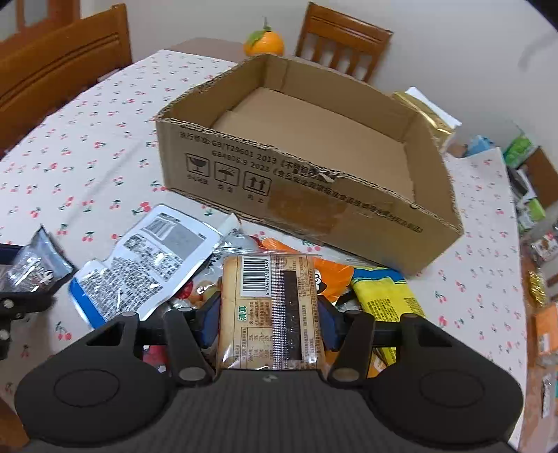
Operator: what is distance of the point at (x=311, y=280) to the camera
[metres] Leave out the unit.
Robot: 0.135
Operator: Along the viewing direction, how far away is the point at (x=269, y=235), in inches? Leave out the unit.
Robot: 8.6
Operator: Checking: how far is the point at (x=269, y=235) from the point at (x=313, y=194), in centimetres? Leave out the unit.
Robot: 5.9
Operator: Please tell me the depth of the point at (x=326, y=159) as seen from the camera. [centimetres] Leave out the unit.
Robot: 27.3
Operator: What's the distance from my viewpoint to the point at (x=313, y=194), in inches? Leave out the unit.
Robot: 7.0
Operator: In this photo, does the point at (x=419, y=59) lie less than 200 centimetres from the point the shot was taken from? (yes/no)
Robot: Yes
